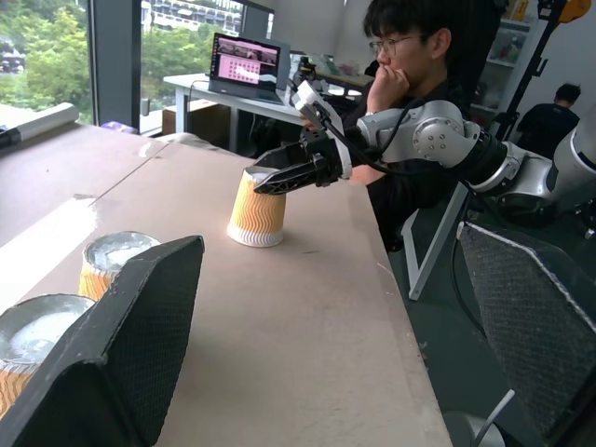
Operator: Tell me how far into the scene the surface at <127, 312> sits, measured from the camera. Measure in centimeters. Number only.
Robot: 6.2
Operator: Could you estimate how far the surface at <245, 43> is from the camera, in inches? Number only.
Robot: 60.7
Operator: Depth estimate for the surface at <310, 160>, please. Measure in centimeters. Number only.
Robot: 39.9
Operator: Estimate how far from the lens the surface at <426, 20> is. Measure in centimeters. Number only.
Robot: 75.7
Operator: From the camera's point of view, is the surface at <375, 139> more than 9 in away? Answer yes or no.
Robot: yes
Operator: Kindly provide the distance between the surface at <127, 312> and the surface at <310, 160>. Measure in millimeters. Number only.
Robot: 350
